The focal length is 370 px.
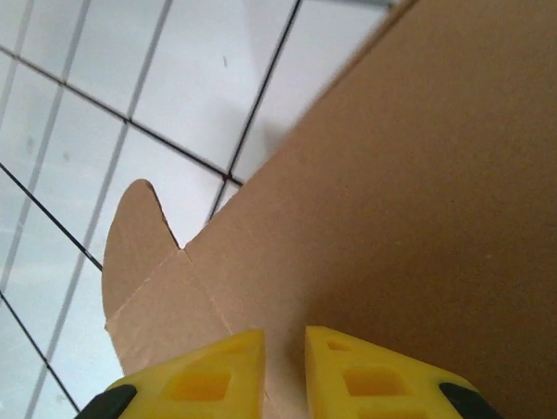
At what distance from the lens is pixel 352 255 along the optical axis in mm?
97

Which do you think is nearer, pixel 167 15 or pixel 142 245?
pixel 142 245

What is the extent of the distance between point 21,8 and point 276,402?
425mm

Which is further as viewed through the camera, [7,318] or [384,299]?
[7,318]

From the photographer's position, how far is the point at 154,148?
0.229 meters

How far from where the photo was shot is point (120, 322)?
0.138 m

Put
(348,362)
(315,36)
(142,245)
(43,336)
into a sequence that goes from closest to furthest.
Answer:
(348,362), (142,245), (315,36), (43,336)

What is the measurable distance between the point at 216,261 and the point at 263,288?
1.9 centimetres

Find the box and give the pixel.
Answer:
(415, 171)

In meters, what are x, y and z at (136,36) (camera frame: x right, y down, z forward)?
(-0.097, -0.118, 0.249)

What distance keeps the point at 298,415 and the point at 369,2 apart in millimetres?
163

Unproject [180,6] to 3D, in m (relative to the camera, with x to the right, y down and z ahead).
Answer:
(-0.061, -0.126, 0.226)

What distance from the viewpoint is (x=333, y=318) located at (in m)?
0.098

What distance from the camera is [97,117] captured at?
0.267m

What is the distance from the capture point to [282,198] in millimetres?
108

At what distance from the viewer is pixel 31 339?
0.982 ft

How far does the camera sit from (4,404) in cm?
31.5

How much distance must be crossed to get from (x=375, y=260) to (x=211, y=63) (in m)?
0.163
